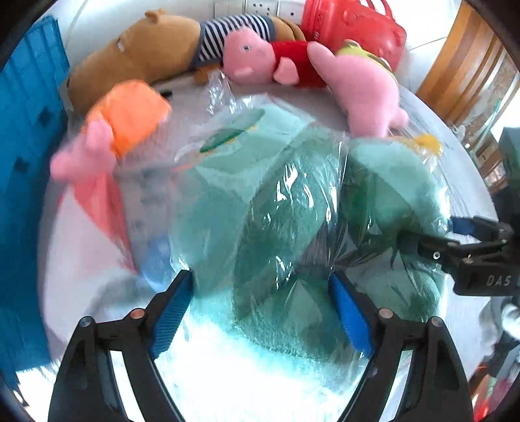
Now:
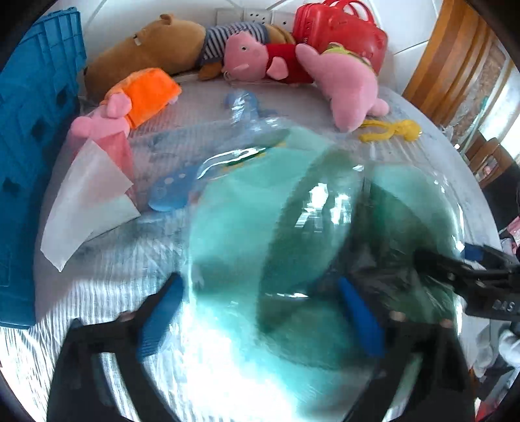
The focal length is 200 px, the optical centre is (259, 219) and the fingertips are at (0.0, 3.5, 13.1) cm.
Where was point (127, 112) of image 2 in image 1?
[109, 142]
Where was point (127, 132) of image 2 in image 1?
[113, 165]
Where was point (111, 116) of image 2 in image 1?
[91, 150]
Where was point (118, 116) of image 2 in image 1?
[99, 149]
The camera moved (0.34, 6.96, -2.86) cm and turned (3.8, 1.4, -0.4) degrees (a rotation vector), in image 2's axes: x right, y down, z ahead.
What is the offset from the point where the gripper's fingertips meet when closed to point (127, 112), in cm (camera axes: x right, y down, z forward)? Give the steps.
Same point in image 1: (109, 142)
Lens distortion: too large to triangulate
Estimated depth ≈ 20.3 cm
Right of the camera ≈ -18.4 cm
Down from the camera ≈ -14.8 cm
From the fingertips = (right, down, depth) − fingertips = (-18.4, -14.8, 20.3) − (0.0, 3.5, 13.1) = (-18.4, -18.3, 7.2) cm
Between the fingers? no
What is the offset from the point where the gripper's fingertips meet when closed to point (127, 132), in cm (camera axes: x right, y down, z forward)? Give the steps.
Same point in image 1: (113, 165)
Lens distortion: too large to triangulate
Estimated depth ≈ 22.4 cm
Right of the camera ≈ -19.2 cm
Down from the camera ≈ -12.6 cm
From the fingertips = (right, down, depth) − fingertips = (-19.2, -12.6, 22.4) − (0.0, 3.5, 13.1) = (-19.2, -16.1, 9.3) cm
Between the fingers? no
